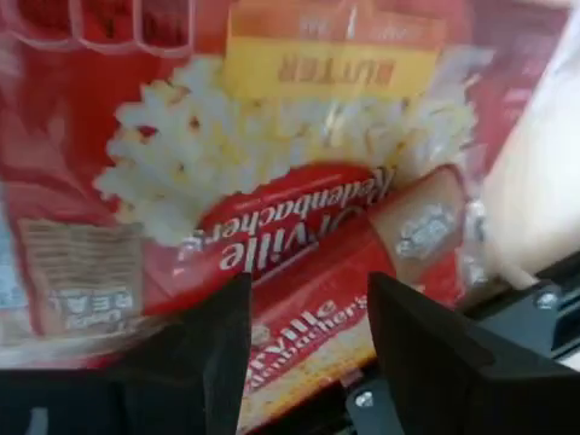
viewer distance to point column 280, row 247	133 mm.
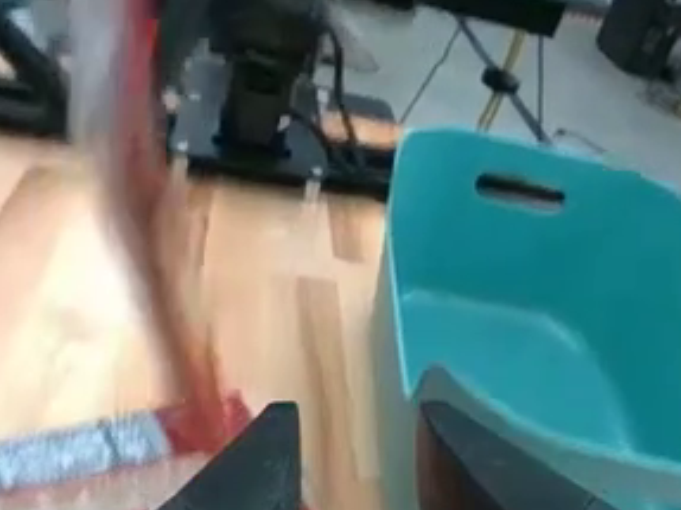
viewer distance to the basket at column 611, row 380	490 mm.
